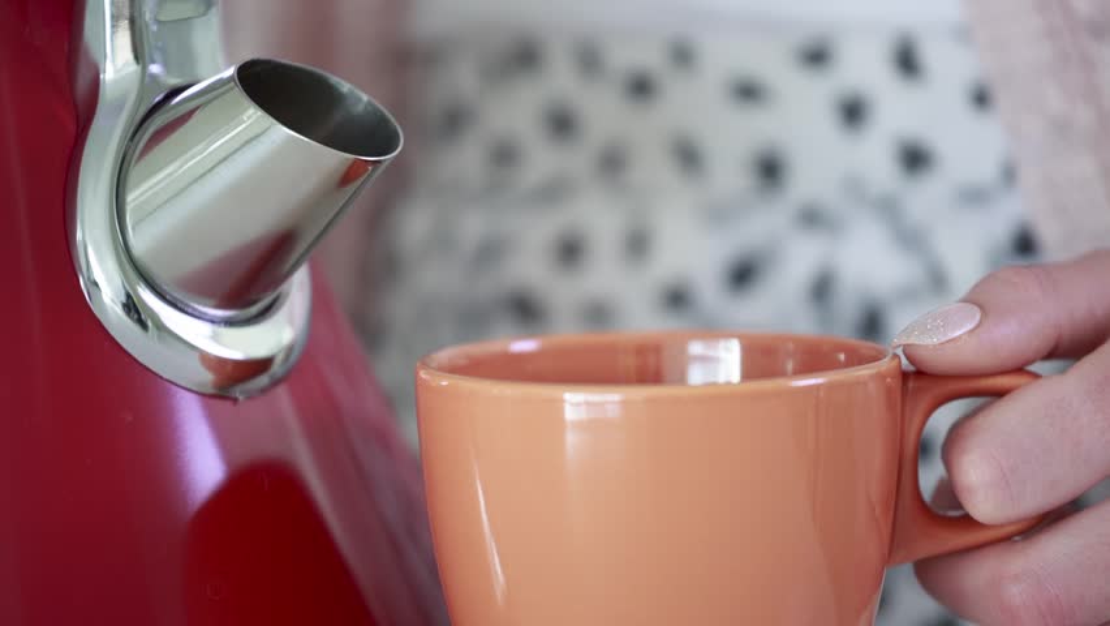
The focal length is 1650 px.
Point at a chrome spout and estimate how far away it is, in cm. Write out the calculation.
Pixel: (246, 180)
Opposite edges: (140, 269), (356, 89)
Span in the image = sqrt((356 - 140)^2 + (269 - 89)^2) = 281 px
Physical span: about 4.9 cm
Distance = focal length * physical span / span in the image = 1650 * 4.9 / 281 = 28.8 cm
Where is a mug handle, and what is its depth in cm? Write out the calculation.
Pixel: (910, 500)
Opposite edges: (930, 556), (953, 376)
Span in the image = sqrt((953 - 930)^2 + (556 - 376)^2) = 181 px
Physical span: about 3.4 cm
Distance = focal length * physical span / span in the image = 1650 * 3.4 / 181 = 31.0 cm
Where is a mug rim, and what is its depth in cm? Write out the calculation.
Pixel: (545, 387)
Opposite edges: (416, 368), (900, 360)
Span in the image = sqrt((900 - 416)^2 + (368 - 360)^2) = 484 px
Physical span: about 8.3 cm
Distance = focal length * physical span / span in the image = 1650 * 8.3 / 484 = 28.3 cm
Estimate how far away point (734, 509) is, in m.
0.275
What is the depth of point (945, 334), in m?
0.310
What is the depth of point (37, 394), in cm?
28.9
